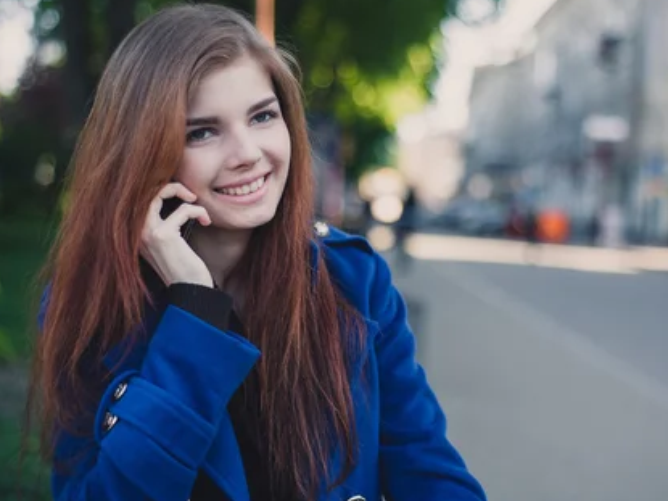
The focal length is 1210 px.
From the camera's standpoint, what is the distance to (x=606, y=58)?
60.6m

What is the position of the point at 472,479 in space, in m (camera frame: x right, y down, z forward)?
(0.23, 0.38, 2.02)

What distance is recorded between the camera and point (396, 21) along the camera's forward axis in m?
24.5

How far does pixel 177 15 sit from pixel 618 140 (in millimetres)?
62899

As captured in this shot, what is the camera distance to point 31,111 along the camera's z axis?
42763mm

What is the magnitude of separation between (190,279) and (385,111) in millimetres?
37091

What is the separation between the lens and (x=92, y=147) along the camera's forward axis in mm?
2068

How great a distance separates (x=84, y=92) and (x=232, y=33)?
40.7ft

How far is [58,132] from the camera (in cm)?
4051

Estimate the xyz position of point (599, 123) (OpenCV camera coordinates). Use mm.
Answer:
(13685, -6556, 61803)

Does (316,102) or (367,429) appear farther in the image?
(316,102)

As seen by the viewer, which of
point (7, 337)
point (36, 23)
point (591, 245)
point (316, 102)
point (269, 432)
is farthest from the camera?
point (591, 245)

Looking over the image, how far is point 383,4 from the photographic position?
924 inches

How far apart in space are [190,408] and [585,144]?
70.5m

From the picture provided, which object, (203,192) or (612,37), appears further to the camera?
(612,37)

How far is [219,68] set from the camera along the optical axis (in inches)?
79.2

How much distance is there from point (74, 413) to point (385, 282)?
0.58 meters

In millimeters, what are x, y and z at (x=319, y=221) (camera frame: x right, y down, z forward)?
(-27, -54, 2247)

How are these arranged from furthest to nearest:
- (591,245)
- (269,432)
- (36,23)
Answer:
(591,245) > (36,23) > (269,432)

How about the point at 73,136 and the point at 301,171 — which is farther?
the point at 73,136

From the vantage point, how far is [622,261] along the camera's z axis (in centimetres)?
3763

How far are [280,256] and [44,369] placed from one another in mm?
444

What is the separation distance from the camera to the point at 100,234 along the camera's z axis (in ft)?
6.70
